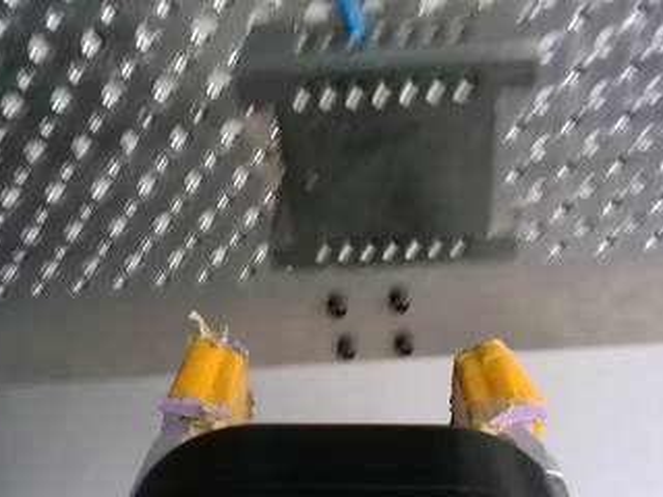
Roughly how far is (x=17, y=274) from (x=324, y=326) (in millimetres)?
144

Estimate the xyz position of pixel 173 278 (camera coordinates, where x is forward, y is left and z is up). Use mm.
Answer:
(290, 73, -14)

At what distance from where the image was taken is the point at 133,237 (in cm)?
27.6

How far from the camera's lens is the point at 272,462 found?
82 millimetres

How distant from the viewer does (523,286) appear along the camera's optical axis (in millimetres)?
285

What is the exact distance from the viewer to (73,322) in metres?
0.309

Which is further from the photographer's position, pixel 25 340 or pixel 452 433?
pixel 25 340

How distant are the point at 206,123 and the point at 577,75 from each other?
0.138 m

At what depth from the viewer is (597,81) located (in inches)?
8.93

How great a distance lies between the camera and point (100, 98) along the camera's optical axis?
0.238m

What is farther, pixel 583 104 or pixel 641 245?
pixel 641 245

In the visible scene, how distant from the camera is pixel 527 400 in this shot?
107 mm

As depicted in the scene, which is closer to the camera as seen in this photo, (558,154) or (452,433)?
(452,433)

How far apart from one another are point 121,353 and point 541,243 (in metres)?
0.213

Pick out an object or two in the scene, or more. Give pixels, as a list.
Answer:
- holder [388, 174]

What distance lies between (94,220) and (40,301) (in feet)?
0.198

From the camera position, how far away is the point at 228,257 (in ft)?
0.923

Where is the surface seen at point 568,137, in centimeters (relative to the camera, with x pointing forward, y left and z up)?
(24.0, -9.1, 4.2)
